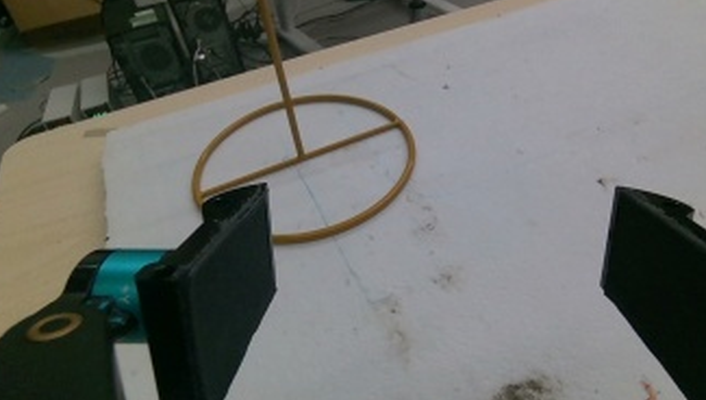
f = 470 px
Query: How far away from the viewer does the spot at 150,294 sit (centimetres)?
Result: 7.0cm.
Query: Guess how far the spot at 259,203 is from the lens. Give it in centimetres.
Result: 9.7cm.
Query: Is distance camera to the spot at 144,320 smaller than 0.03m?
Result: No.
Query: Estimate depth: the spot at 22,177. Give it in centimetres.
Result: 41.8cm.
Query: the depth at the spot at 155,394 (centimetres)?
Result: 23.8cm.
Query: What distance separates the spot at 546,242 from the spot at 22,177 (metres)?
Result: 0.419m.
